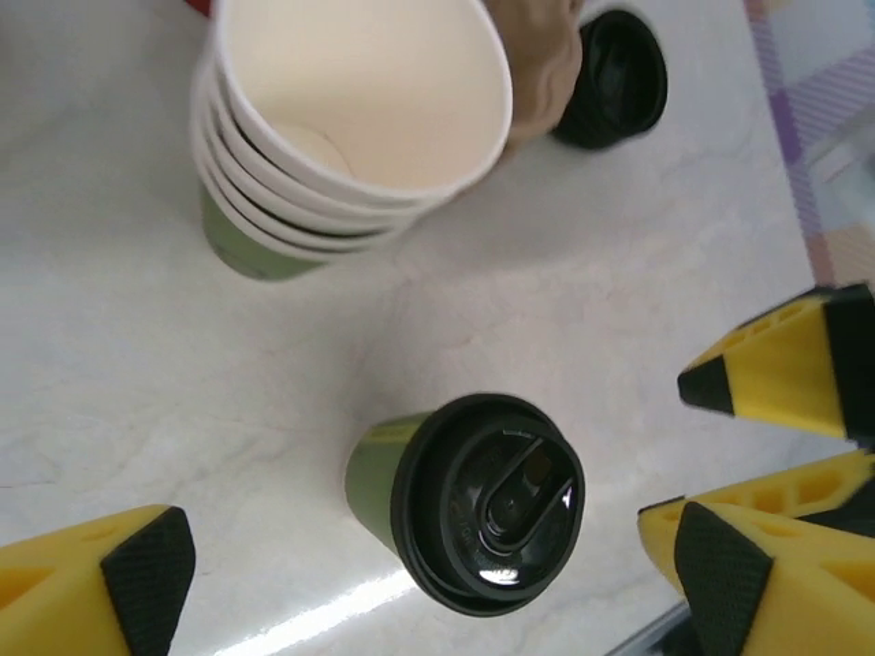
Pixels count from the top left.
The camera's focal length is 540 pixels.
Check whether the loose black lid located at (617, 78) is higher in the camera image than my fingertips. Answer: Yes.
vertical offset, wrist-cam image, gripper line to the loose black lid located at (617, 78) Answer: Estimate: 6.7 cm up.
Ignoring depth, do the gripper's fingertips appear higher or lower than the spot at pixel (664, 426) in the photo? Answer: In the photo, the gripper's fingertips appear lower than the spot at pixel (664, 426).
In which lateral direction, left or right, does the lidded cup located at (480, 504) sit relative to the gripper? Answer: The lidded cup located at (480, 504)? right.
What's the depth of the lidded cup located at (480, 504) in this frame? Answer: Roughly 20.3 cm.
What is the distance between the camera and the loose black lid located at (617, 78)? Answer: About 39.5 cm from the camera.
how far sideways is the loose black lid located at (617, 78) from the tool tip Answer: Best guess: 13.9 cm right.
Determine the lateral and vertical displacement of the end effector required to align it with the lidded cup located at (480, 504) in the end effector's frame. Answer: Move 1.9 cm right and 7.6 cm down.
